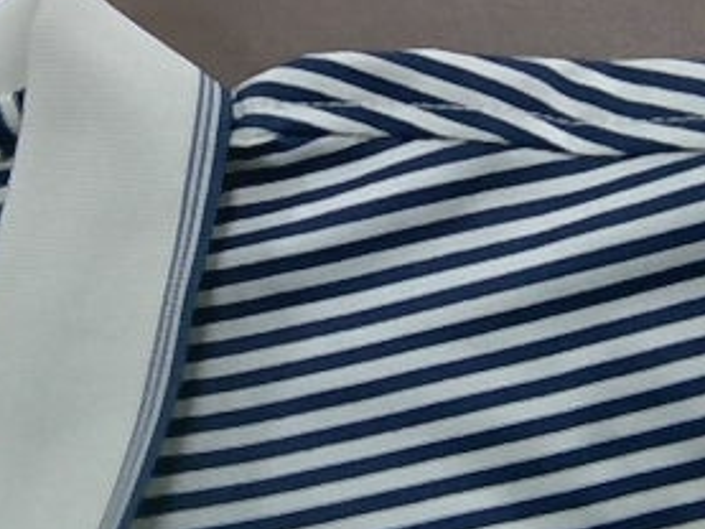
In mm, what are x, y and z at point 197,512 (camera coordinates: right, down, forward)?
(-26, 42, 202)

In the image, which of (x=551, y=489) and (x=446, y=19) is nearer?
(x=551, y=489)

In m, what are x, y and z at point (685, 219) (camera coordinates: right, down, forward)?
(0.054, -0.007, 0.192)

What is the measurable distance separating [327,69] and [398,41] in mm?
17

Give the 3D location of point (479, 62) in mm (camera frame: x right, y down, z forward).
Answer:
(22, -36, 206)

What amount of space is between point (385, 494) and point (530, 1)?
0.303ft

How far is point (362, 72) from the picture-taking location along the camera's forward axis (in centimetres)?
21.0

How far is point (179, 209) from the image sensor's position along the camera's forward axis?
0.671 feet

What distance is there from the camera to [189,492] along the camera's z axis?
203 mm

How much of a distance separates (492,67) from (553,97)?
1.2 centimetres

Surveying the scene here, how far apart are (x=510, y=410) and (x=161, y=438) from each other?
5.8 cm

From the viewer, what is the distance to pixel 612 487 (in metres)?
0.19

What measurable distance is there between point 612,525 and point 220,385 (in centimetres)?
7.0

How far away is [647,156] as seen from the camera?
0.20 metres

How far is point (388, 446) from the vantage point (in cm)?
19.9

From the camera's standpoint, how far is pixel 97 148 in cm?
21.0

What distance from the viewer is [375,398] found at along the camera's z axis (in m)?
0.20

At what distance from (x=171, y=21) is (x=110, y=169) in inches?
1.48

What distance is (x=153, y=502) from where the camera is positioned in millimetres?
203
